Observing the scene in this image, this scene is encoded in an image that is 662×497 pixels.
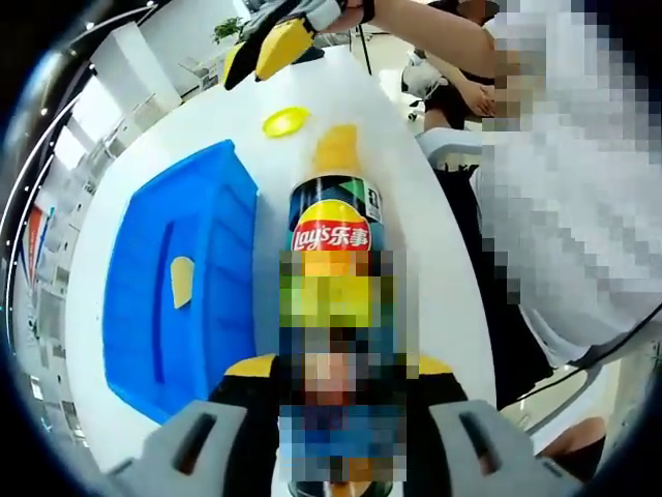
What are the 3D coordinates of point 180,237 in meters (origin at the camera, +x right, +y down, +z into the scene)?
(-0.191, -0.017, 0.214)

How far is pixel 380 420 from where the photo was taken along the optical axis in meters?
0.07

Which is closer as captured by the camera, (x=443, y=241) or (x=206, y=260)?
(x=206, y=260)

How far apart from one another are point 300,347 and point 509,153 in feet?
0.91

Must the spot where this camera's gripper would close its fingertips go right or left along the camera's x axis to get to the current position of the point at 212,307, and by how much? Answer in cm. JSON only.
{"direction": "left", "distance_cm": 7.5}

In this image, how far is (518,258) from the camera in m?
0.17

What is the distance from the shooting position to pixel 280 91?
32.5 cm

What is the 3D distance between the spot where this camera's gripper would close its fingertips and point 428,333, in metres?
0.07

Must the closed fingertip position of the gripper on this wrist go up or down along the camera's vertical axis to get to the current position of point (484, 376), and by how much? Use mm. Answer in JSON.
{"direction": "down", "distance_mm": 49}

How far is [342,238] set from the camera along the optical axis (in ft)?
0.36

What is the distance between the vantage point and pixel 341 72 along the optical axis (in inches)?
12.73

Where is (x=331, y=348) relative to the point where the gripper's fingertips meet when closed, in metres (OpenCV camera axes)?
(0.000, -0.010, -0.040)

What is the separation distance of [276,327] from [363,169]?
6.77 inches

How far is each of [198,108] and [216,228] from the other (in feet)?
1.80

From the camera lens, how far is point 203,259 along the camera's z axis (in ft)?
0.37

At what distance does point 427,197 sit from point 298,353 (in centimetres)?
17.3

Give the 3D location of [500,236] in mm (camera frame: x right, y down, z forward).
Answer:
(185, -17, 198)

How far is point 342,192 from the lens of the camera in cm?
12.1

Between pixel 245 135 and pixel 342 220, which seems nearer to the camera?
pixel 342 220

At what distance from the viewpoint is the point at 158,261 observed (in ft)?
0.67

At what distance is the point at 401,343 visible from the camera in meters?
0.15

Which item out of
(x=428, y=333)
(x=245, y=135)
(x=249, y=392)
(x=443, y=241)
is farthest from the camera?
(x=245, y=135)

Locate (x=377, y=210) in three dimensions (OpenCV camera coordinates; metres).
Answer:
(0.024, -0.024, 0.129)

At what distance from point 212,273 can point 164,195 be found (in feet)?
0.52

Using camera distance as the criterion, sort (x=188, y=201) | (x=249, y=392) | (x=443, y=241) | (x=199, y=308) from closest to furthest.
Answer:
(x=249, y=392) < (x=199, y=308) < (x=443, y=241) < (x=188, y=201)

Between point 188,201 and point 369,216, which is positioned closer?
point 369,216

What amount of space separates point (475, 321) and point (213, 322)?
188mm
